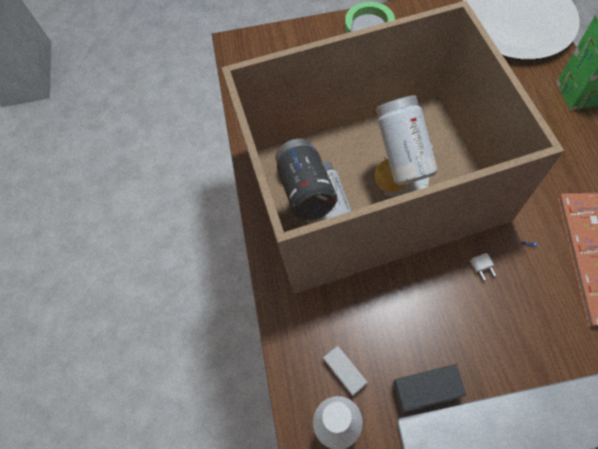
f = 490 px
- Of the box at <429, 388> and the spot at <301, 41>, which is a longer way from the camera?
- the spot at <301, 41>
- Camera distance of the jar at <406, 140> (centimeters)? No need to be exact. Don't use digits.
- seventy-three centimetres
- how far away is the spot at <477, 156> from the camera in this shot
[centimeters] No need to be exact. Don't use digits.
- eighty-seven centimetres
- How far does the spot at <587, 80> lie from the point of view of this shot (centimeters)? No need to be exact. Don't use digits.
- eighty-five centimetres
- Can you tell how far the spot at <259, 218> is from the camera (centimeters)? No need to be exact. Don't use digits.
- eighty-eight centimetres
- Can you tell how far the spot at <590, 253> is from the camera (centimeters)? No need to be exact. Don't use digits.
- seventy-eight centimetres
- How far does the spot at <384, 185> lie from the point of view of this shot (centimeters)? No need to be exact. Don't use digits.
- eighty-one centimetres
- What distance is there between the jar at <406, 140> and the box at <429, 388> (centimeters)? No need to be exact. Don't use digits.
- thirty-six centimetres
